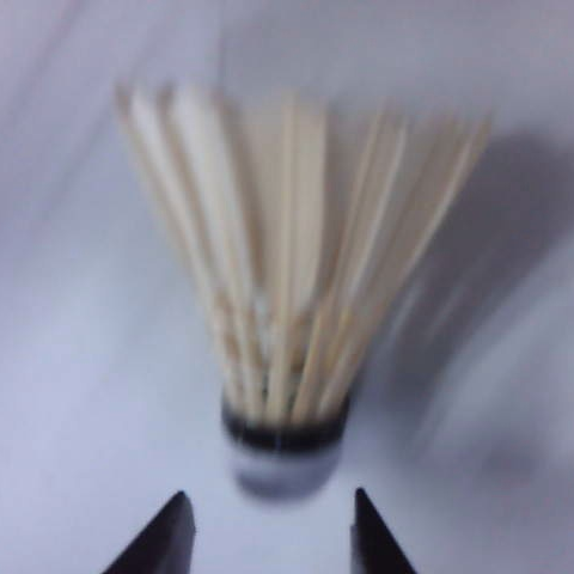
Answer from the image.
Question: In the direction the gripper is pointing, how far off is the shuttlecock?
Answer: 0.7 inches.

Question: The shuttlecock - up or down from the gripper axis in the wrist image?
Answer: Up.

